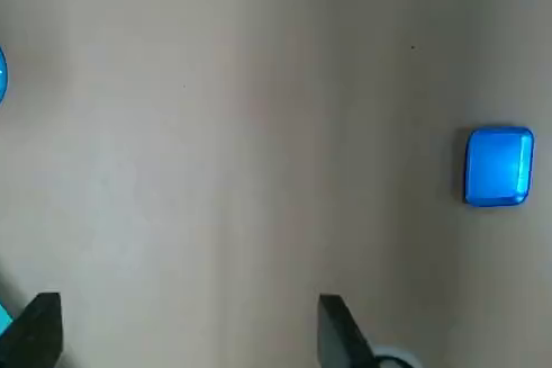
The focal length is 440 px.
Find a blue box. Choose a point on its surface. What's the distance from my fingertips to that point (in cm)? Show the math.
Where the fingertips would meet: at (192, 301), depth ≈ 15.6 cm
Blue box: at (499, 152), depth ≈ 55.6 cm
Ahead = object depth − fingertip depth = 55.6 − 15.6 = 40.0 cm
Right of the fingertips ≈ 37.3 cm
Down from the fingertips ≈ -5.9 cm
Straight-line distance = √(ahead² + right² + down²) = √(40.0² + 37.3² + (-5.9)²) = 55.0 cm
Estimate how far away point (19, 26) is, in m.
0.553
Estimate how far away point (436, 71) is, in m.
0.570
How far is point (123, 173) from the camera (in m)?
0.588
